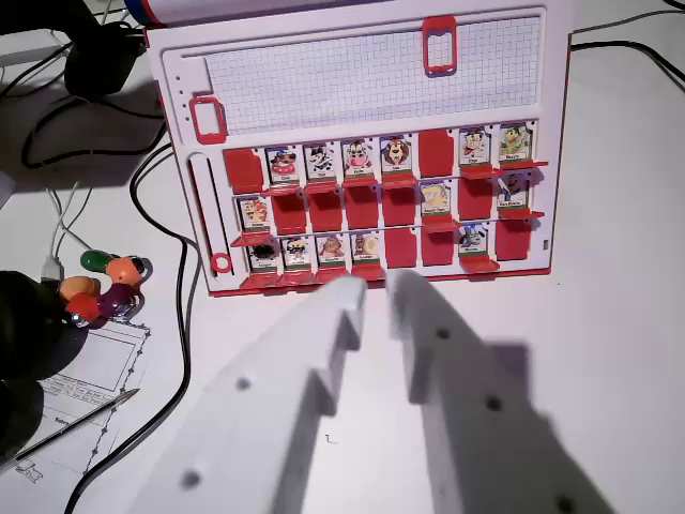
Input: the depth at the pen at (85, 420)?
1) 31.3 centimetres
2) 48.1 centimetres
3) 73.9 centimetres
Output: 1)
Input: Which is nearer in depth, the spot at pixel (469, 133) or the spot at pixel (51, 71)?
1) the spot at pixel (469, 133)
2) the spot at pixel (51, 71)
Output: 1)
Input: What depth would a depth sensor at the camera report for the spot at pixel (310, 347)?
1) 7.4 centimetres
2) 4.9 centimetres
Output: 1)
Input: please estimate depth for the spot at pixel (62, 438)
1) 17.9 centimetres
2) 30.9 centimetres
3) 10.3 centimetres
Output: 2)
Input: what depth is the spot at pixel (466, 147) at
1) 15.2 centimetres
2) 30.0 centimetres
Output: 2)
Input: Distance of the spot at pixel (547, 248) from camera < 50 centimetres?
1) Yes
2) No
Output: 1)
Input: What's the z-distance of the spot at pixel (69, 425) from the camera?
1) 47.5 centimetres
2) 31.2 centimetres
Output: 2)
